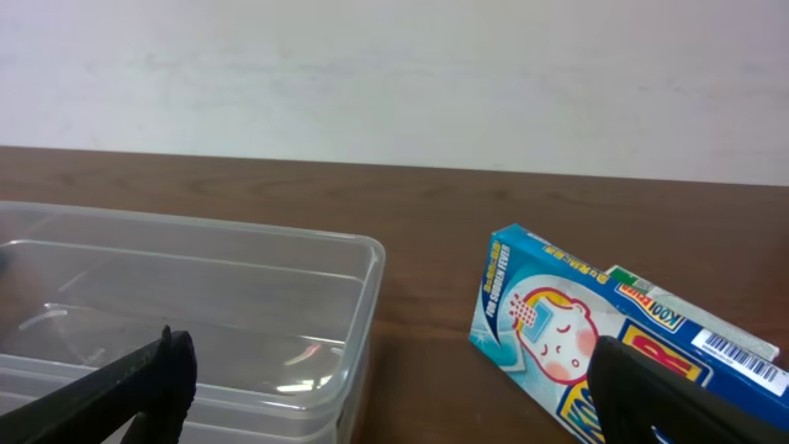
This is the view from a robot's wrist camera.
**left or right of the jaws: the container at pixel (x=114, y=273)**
Left.

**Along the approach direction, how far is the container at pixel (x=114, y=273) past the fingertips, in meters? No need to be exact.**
0.20 meters.

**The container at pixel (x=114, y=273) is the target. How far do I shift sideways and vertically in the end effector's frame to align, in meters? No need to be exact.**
0.22 meters left; 0.10 meters down.

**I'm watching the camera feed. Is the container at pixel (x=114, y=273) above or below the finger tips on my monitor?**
Above.

